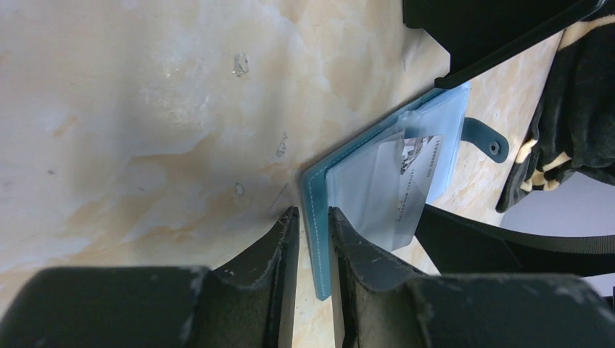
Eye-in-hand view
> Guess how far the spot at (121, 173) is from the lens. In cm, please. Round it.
9 cm.
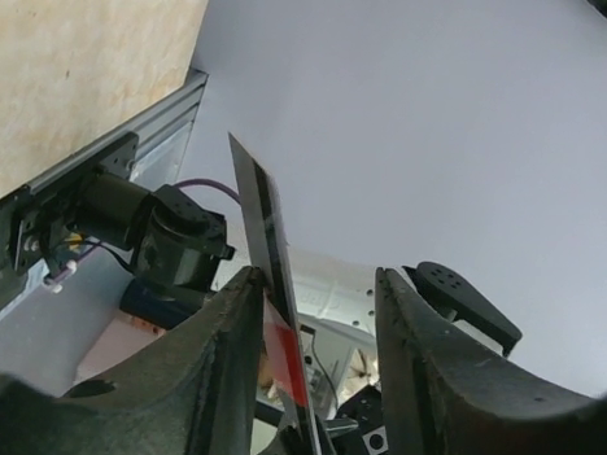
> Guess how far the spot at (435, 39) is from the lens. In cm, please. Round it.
70 cm.
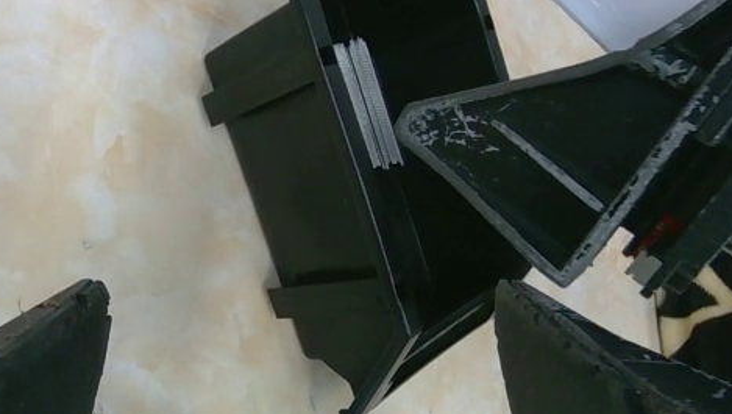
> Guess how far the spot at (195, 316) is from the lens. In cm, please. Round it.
27 cm.
